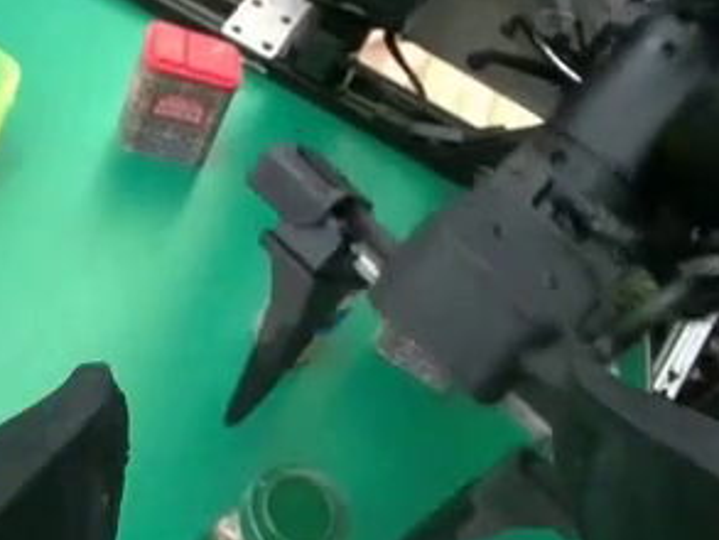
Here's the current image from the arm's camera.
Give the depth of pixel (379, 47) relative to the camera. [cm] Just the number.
78.3
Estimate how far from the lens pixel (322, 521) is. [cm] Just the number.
32.3
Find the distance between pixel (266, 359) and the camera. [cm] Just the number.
29.3
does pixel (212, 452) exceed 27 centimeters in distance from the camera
Yes
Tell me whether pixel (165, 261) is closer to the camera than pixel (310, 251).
No
